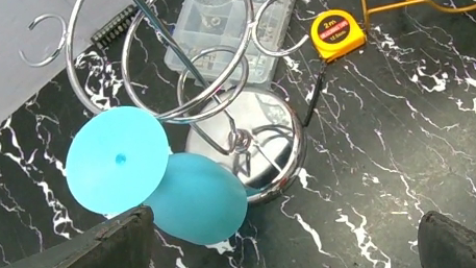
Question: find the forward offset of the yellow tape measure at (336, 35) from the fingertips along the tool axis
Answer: 0.387 m

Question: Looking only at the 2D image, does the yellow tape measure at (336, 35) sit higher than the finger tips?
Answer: yes

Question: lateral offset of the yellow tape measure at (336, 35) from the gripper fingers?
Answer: 0.058 m right

